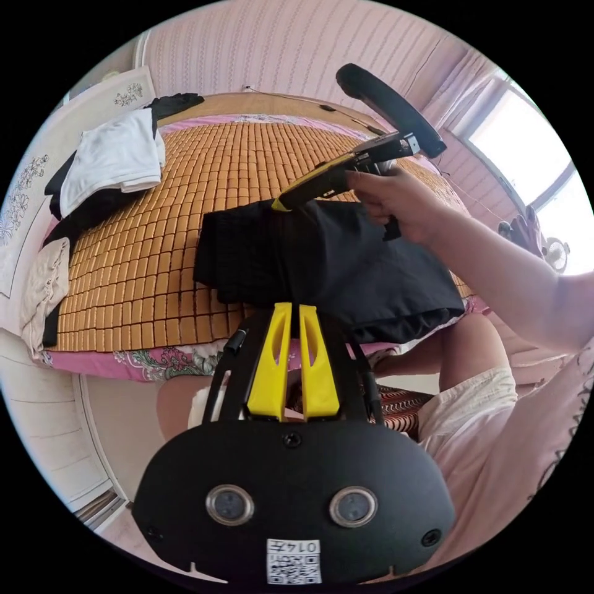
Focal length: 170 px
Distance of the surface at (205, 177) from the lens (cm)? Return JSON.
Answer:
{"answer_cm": 30.8}
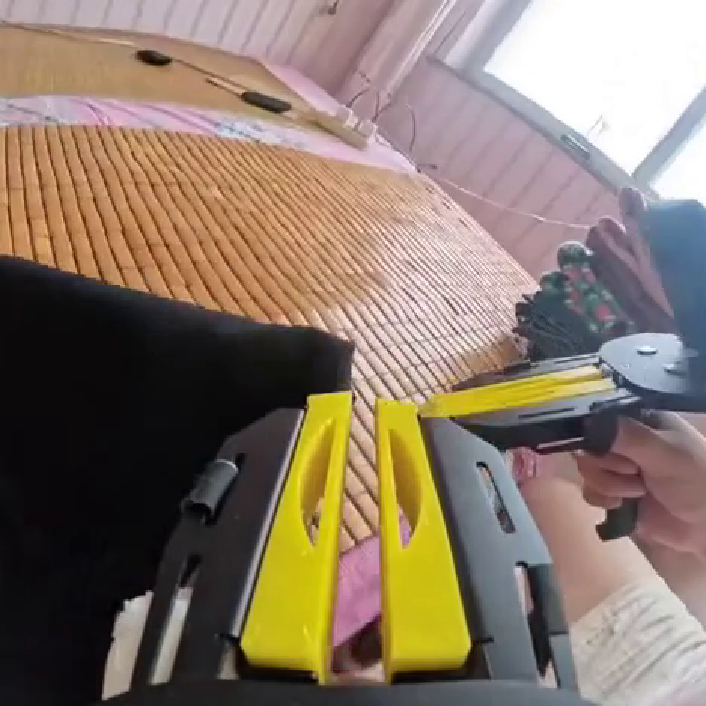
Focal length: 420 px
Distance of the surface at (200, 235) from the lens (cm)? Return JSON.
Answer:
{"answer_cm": 54.8}
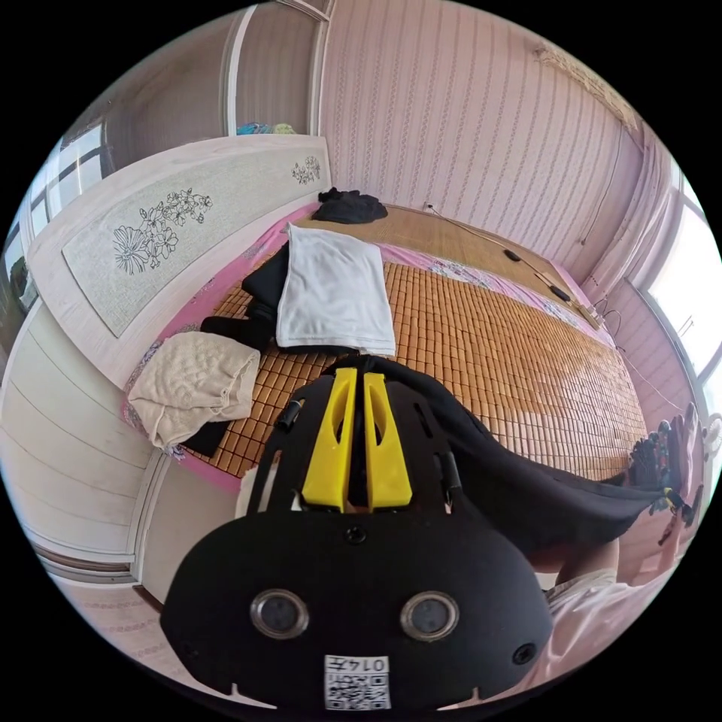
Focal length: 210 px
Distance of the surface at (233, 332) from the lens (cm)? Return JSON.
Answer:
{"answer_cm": 43.2}
